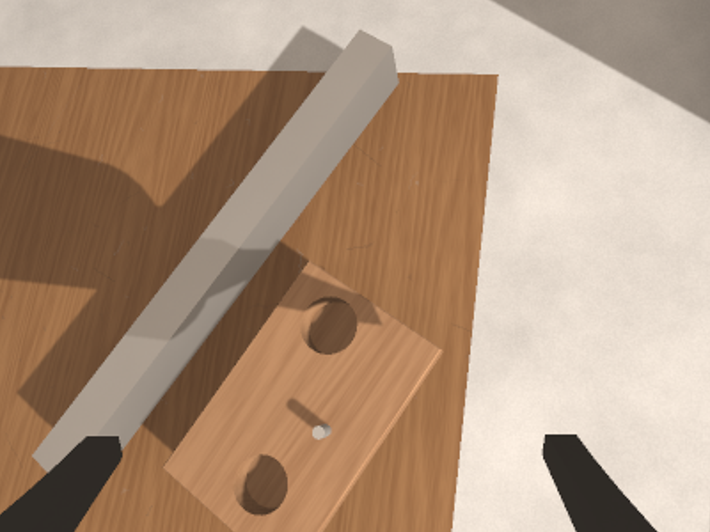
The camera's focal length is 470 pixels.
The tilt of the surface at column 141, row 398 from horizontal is 90°.
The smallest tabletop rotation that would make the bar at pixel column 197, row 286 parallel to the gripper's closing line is 53°.
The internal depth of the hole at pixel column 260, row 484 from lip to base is 1.0 cm.
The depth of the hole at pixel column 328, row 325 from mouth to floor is 1.1 cm.
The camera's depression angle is 71°.
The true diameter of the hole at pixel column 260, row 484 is 1.9 cm.
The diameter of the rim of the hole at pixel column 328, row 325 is 2.1 cm.
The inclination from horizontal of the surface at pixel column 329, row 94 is 0°.
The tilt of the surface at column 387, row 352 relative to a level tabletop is 0°.
